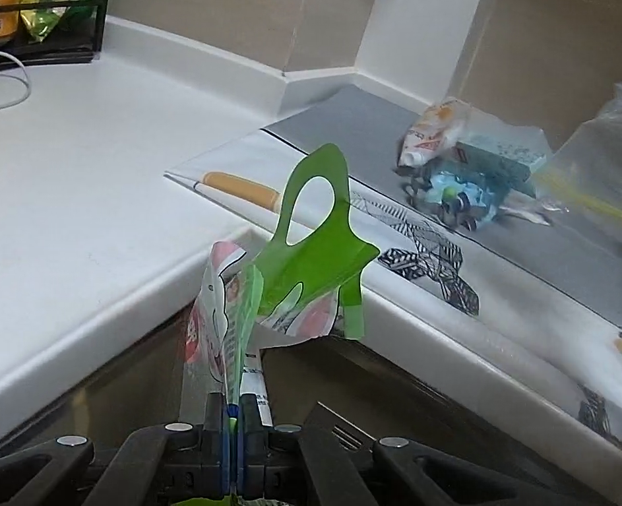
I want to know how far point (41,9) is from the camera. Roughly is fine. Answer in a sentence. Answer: It's roughly 530 millimeters from the lens.
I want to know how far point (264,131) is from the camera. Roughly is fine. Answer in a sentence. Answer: It's roughly 498 millimeters from the lens.
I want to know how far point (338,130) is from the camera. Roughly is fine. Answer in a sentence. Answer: It's roughly 574 millimeters from the lens.
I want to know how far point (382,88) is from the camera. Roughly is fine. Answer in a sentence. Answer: It's roughly 723 millimeters from the lens.
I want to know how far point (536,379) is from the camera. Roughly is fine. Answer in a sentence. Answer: It's roughly 312 millimeters from the lens.
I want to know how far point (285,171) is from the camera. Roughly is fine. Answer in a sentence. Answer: It's roughly 428 millimeters from the lens.
